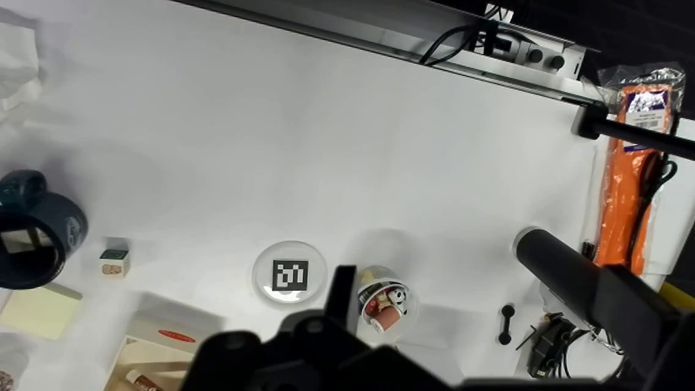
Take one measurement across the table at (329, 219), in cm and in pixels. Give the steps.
Physical span ~ 81.3 cm
Opposite edges: (89, 219), (593, 219)
Span in pixels = 593 - 89 = 504 px
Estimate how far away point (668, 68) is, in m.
0.767
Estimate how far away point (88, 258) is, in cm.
64.4
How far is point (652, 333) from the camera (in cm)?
13.1
